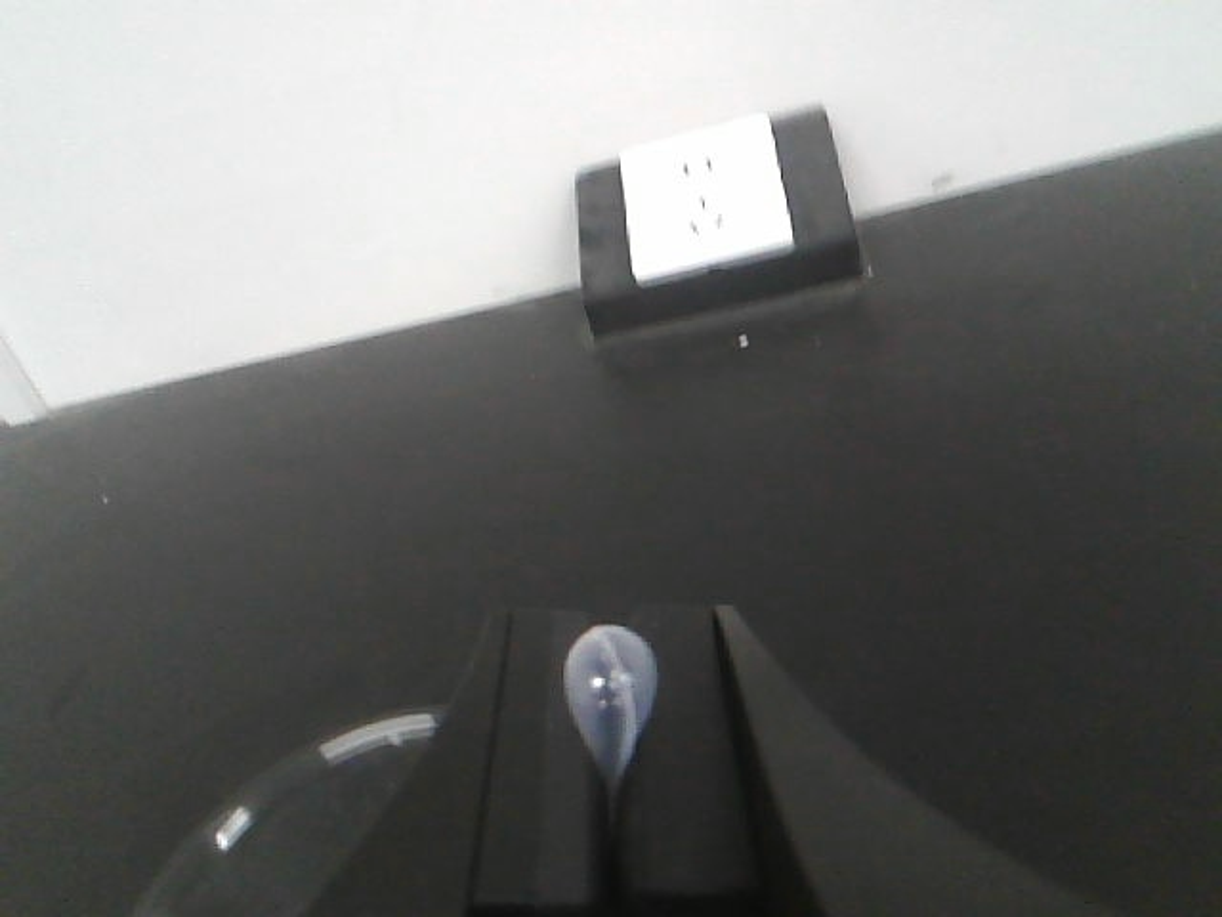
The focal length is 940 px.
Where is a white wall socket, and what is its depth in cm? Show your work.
Location: (707, 205)
Edges: (627, 217), (781, 180)
Size in pixels = sqrt((781 - 627)**2 + (217 - 180)**2) = 158 px
Real size ~ 8.5 cm
Depth = focal length * real size / size in pixels = 940 * 8.5 / 158 = 50.6 cm
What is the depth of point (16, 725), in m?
0.389
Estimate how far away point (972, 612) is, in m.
0.281
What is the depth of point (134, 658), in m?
0.407
